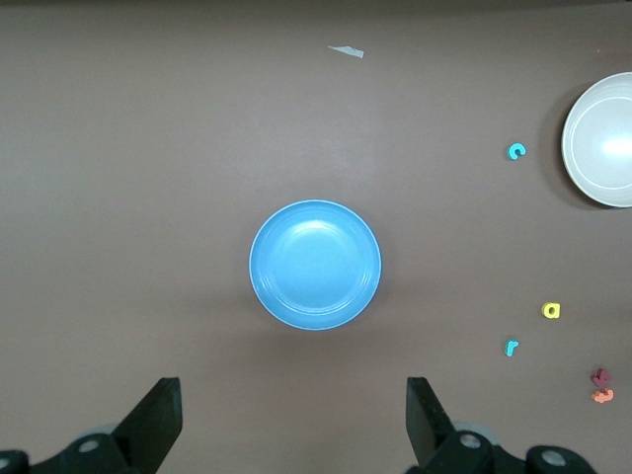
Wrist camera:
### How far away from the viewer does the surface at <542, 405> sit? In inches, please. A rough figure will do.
around 25 in

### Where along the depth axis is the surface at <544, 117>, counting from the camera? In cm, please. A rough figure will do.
around 58 cm

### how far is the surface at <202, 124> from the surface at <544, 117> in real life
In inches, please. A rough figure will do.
around 21 in

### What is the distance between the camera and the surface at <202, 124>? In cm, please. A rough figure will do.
around 58 cm

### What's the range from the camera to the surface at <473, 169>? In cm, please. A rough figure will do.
around 59 cm

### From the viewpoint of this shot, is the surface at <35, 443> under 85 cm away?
yep

